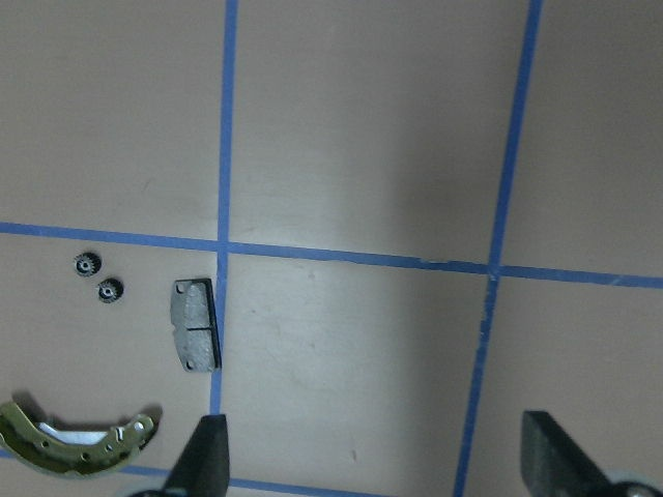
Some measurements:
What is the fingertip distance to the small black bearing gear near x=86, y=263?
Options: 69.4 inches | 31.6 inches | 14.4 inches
14.4 inches
